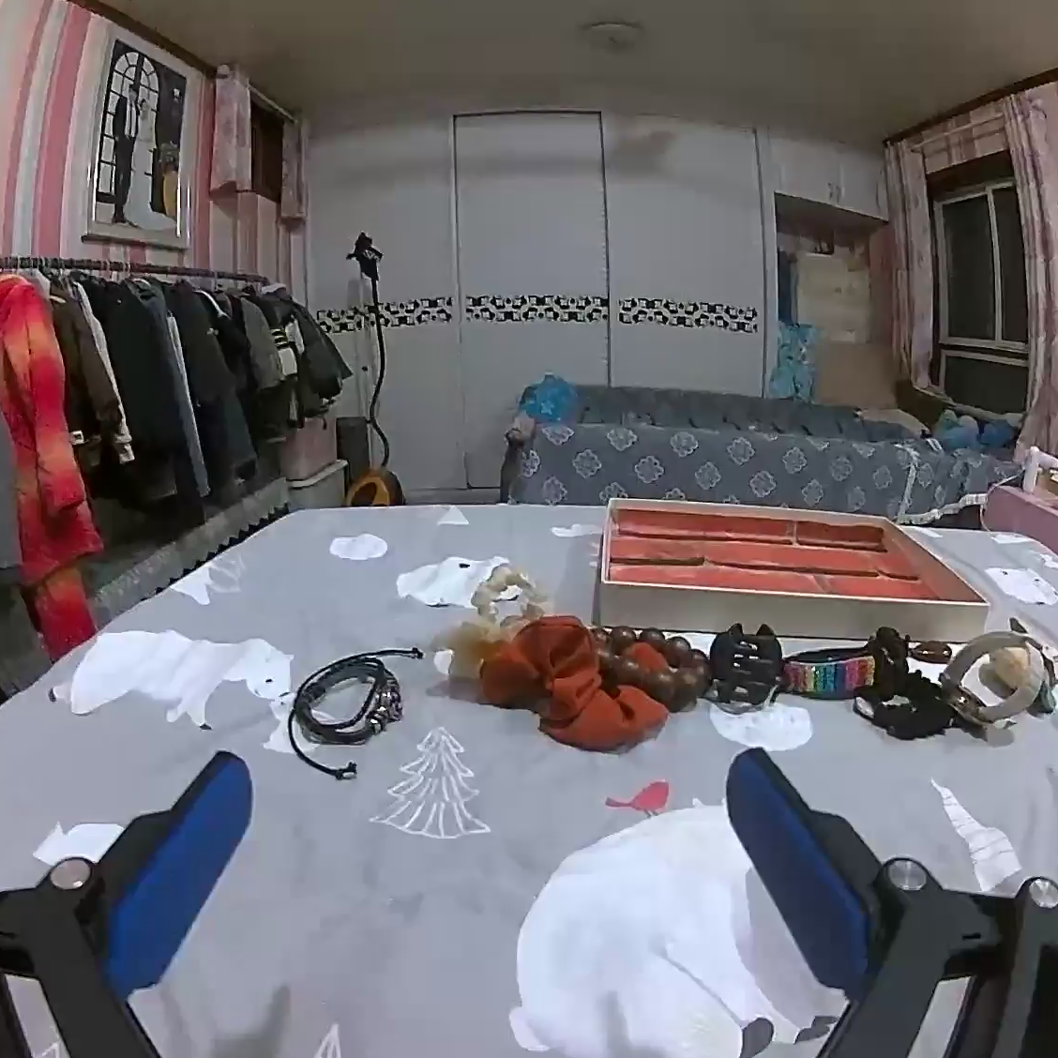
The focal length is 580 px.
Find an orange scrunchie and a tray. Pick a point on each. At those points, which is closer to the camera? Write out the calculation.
Orange scrunchie: pixel (544, 669), depth ≈ 30.4 cm
Tray: pixel (680, 566), depth ≈ 50.9 cm
Comparison: 30.4 < 50.9
Closer: orange scrunchie
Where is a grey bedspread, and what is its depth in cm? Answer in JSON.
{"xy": [425, 982], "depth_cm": 16.3}
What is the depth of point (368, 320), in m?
3.336
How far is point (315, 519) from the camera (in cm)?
66.7
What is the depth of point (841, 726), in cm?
27.8
